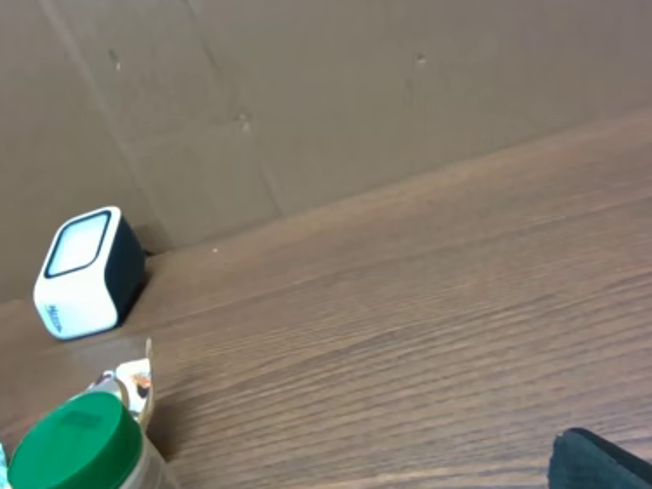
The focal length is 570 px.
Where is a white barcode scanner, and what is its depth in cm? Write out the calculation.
Location: (91, 274)
Endpoints: (33, 292), (142, 256)
Apparent size = √((142 − 33)² + (292 − 256)²) = 115 px
True size ≈ 12.0 cm
Depth = focal length × true size / apparent size = 570 × 12.0 / 115 = 59.5 cm
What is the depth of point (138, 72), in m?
0.598
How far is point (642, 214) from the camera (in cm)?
40.2
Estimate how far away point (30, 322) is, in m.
0.679
